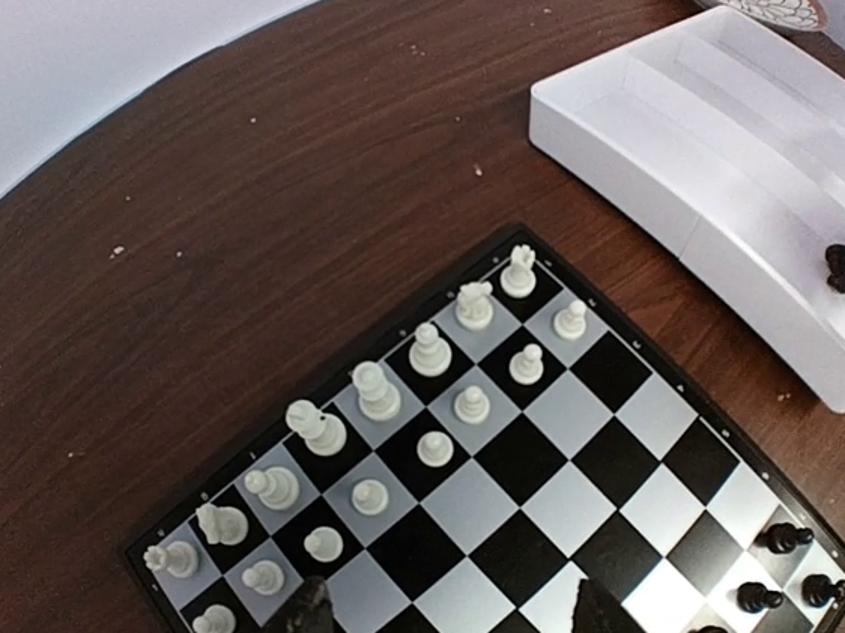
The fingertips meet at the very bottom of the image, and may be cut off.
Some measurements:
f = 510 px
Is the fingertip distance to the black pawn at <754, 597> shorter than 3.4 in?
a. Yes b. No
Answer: b
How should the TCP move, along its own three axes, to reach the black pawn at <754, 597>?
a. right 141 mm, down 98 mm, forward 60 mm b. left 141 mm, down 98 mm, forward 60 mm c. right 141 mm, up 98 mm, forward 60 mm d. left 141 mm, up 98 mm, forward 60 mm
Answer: a
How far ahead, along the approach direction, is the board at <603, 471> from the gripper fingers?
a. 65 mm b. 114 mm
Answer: b
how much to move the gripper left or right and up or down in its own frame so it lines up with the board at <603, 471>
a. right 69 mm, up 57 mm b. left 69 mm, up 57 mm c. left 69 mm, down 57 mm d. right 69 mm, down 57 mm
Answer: d
